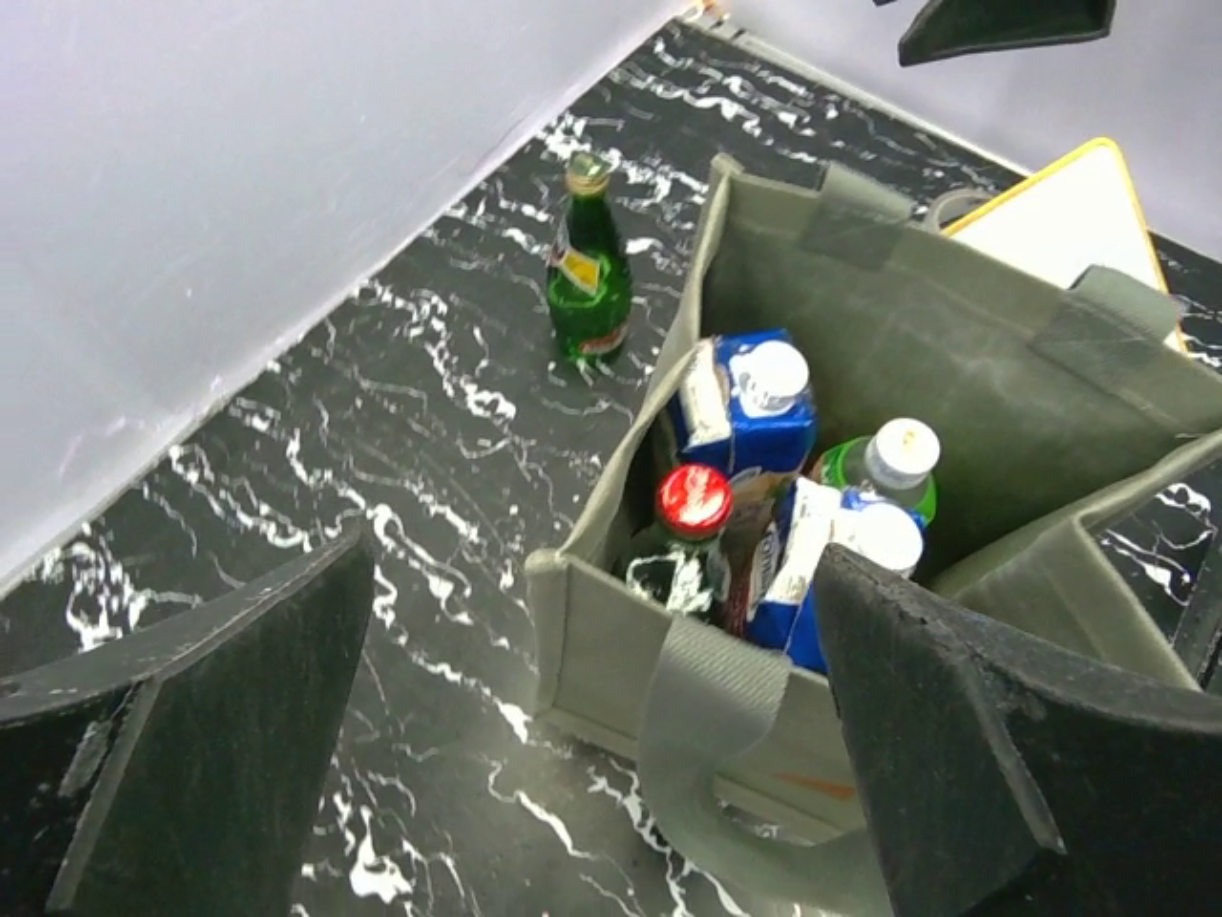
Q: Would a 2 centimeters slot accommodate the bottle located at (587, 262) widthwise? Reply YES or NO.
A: NO.
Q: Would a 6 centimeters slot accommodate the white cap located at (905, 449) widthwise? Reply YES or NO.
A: YES.
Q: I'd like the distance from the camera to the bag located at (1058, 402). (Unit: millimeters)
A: Approx. 333 millimeters.
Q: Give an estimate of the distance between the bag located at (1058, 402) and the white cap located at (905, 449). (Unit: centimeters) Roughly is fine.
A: Approx. 7 centimeters.
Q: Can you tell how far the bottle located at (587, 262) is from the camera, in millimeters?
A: Approx. 541 millimeters.
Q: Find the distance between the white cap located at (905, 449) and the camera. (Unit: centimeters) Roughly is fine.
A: Approx. 35 centimeters.
